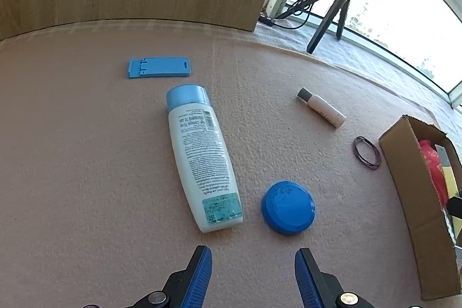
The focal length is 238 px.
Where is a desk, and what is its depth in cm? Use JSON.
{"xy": [58, 196], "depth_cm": 15.3}
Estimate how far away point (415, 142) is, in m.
0.256
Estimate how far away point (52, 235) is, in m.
0.139
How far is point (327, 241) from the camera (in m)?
0.221
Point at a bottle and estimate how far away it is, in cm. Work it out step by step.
Pixel: (203, 157)
Edges: (176, 164), (227, 149)
Size in pixels = √((227 − 176)² + (164 − 149)²) = 53 px
True size ≈ 4.5 cm
Depth = focal length × true size ÷ size in pixels = 238 × 4.5 ÷ 53 = 20.2 cm
